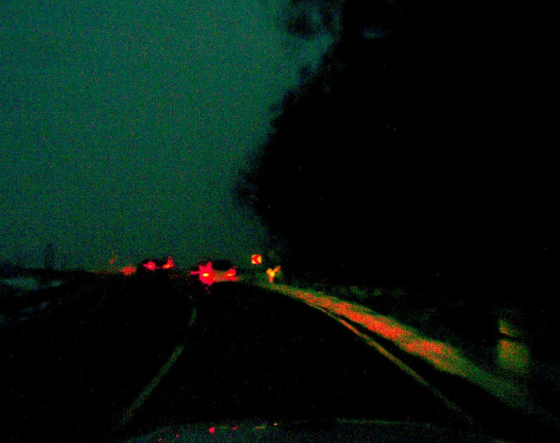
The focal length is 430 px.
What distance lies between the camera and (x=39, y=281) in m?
13.1

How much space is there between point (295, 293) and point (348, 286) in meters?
4.36

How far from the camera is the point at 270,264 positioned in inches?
853

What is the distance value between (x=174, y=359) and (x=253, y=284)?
1533 cm

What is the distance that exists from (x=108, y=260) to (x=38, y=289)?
118ft

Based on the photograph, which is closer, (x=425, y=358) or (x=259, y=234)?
(x=425, y=358)

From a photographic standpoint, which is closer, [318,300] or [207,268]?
[318,300]

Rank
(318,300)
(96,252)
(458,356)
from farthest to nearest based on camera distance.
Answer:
(96,252), (318,300), (458,356)

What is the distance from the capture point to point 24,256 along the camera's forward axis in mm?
56113

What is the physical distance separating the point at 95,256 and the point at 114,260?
1.96 metres

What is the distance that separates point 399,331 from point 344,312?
9.62ft

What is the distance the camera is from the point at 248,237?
81.7 feet

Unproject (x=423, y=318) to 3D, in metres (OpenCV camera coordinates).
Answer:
(3.87, 2.55, 11.25)

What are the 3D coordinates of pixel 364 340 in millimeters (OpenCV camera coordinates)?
(1517, 2091, 7488)

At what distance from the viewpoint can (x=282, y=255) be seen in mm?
25351

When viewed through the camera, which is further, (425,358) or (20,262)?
(20,262)

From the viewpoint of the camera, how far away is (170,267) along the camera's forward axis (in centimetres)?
3152

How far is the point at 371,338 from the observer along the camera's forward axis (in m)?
7.33

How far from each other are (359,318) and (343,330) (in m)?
1.02

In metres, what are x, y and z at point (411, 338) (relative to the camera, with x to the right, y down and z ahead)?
(2.14, 1.87, 6.78)

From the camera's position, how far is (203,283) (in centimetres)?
2045

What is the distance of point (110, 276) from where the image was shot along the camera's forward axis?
46.7 metres

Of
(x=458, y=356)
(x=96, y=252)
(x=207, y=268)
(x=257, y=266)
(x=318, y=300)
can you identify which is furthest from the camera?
(x=96, y=252)
